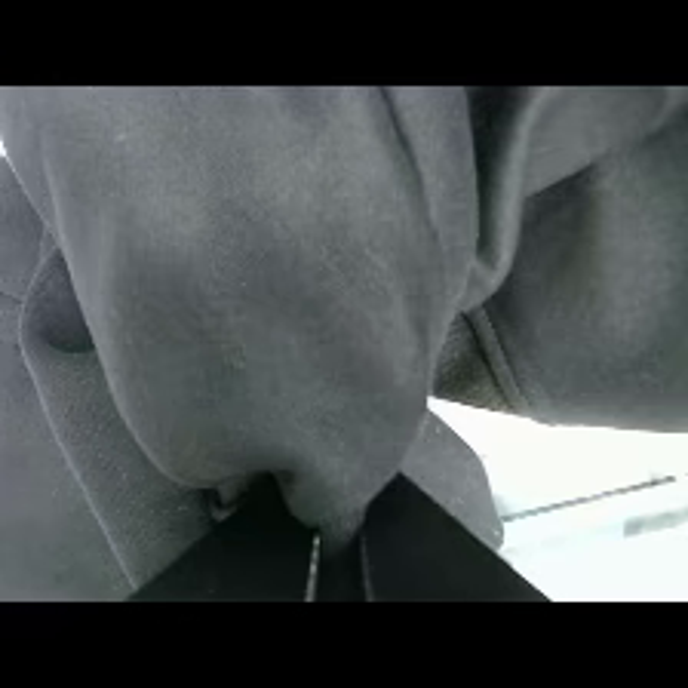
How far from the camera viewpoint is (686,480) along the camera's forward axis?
0.29 m

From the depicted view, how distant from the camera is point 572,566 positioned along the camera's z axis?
30.7 cm
